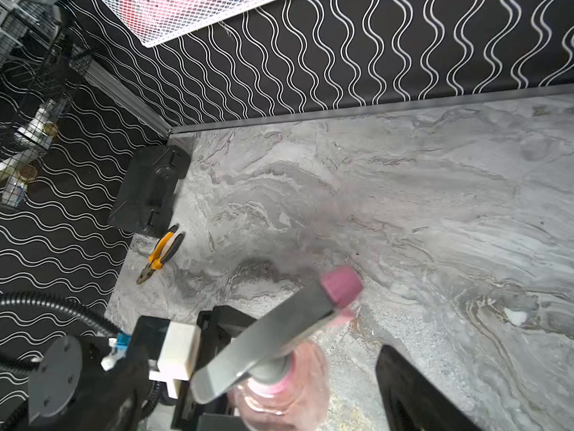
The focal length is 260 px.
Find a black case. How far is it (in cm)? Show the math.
Position in the image: (142, 211)
Opposite edges: (135, 232), (163, 146)
Apparent size = √((163 − 135)² + (232 − 146)²) = 90 px
Real size ≈ 22.9 cm
Depth = focal length × real size / apparent size = 260 × 22.9 / 90 = 66.2 cm
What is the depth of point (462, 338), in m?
0.340
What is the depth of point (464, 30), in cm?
37.2
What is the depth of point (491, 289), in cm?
34.3
